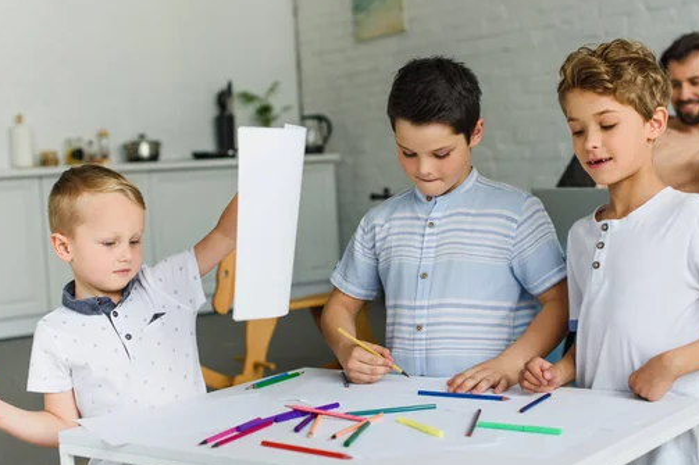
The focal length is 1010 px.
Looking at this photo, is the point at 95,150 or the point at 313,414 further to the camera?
the point at 95,150

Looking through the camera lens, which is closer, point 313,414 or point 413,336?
point 313,414

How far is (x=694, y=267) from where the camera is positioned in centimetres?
148

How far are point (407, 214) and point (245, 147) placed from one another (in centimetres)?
57

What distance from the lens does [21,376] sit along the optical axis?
14.9 ft

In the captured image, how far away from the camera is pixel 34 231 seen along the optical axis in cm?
549

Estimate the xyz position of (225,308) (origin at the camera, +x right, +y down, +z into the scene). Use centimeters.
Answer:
(-47, 29, 383)

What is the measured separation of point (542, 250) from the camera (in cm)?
175

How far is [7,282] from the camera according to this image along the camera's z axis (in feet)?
17.9

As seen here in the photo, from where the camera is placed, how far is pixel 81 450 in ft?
4.40

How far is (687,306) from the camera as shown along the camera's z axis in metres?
1.50

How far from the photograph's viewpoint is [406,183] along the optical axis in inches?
247

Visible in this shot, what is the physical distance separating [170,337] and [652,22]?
12.0 ft

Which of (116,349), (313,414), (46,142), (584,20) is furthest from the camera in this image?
(46,142)

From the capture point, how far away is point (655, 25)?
467 cm

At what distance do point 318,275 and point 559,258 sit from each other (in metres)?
4.90

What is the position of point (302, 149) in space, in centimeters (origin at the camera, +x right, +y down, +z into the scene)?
(-7, -12, 145)

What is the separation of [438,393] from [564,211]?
1.51 m

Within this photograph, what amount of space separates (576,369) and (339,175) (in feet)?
17.2

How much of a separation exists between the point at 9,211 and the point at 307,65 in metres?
2.44

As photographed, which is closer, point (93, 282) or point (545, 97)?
point (93, 282)

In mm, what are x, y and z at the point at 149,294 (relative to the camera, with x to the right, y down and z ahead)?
(-330, 103, 1671)

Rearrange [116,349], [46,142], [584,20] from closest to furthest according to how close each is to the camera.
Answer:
[116,349] → [584,20] → [46,142]
